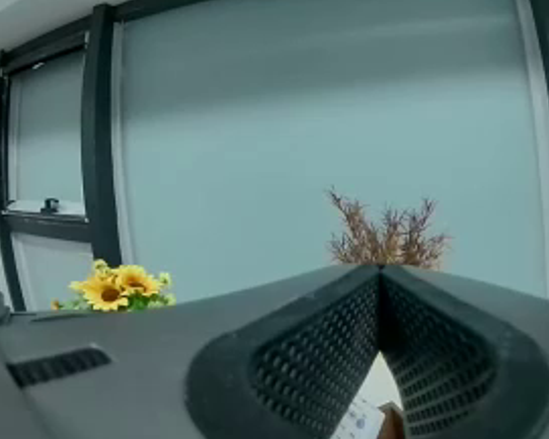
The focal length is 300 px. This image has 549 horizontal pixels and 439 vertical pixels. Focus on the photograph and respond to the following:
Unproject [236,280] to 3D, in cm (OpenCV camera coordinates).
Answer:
(-13.5, 21.1, 115.1)

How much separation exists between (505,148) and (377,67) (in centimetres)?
49.2

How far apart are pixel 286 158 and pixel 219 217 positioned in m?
0.32

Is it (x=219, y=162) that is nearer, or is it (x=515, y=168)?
(x=515, y=168)

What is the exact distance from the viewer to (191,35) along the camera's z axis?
1.04m

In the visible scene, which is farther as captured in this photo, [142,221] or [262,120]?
[142,221]

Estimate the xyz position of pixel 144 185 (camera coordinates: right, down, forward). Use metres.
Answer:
(-0.497, -0.111, 1.221)

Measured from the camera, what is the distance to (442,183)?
2.744 feet

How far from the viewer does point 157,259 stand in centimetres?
126.6

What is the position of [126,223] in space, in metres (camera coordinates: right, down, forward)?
(-0.589, 0.037, 1.290)

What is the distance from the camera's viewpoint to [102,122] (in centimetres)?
119.2

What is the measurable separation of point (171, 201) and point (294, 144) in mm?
517

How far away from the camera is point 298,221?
102.3 cm

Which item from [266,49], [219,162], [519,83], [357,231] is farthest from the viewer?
[219,162]

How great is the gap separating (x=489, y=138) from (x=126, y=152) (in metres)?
1.32

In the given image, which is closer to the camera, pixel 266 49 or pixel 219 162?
pixel 266 49

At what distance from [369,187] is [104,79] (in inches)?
43.87

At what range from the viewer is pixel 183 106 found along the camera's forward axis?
1098 millimetres

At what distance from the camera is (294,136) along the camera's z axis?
96.9 cm

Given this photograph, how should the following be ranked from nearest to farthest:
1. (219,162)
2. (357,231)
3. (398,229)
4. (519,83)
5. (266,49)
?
(398,229)
(357,231)
(519,83)
(266,49)
(219,162)

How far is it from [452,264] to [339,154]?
0.51 meters

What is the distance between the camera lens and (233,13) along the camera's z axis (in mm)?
964

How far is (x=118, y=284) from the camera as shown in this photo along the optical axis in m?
0.62
